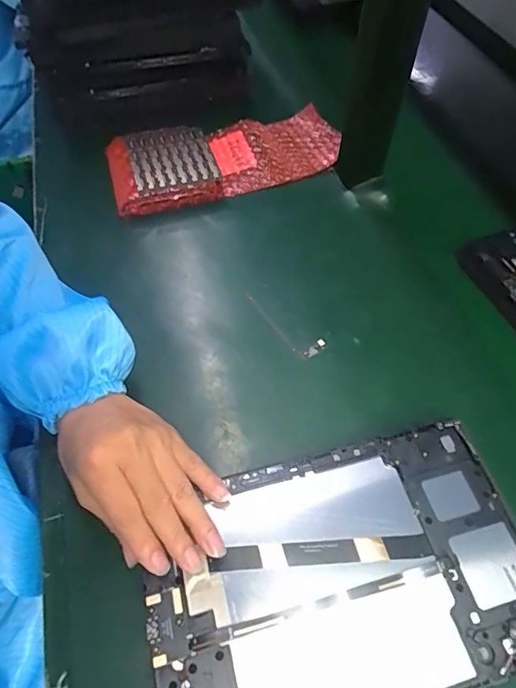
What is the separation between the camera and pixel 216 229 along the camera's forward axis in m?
0.478

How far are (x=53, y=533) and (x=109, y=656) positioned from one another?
87 millimetres

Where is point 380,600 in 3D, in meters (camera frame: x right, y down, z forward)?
(0.074, 0.154, 0.267)

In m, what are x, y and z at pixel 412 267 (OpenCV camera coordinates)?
(0.155, -0.076, 0.444)

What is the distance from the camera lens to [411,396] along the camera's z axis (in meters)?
0.369

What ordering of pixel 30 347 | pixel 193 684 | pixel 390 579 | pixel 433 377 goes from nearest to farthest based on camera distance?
pixel 193 684
pixel 390 579
pixel 30 347
pixel 433 377

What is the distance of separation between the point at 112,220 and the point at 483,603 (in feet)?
1.667

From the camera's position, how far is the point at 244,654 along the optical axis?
253mm

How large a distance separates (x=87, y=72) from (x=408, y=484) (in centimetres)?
55.8

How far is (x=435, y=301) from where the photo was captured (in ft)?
1.386

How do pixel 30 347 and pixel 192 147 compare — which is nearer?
pixel 30 347

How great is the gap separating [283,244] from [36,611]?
403 mm

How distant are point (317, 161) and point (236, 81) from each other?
0.157 m

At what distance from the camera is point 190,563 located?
0.888 feet

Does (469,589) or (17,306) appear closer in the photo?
(469,589)

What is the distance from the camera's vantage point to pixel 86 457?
26.5cm

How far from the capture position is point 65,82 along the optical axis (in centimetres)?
51.1

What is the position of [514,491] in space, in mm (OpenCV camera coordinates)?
(191, 110, 330)

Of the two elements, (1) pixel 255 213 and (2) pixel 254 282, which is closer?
(2) pixel 254 282

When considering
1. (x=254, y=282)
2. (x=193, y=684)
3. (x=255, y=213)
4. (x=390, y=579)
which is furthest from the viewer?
(x=255, y=213)

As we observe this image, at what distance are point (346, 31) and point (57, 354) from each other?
70.5 centimetres

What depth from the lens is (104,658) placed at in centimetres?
27.8

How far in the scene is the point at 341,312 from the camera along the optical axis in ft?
1.349
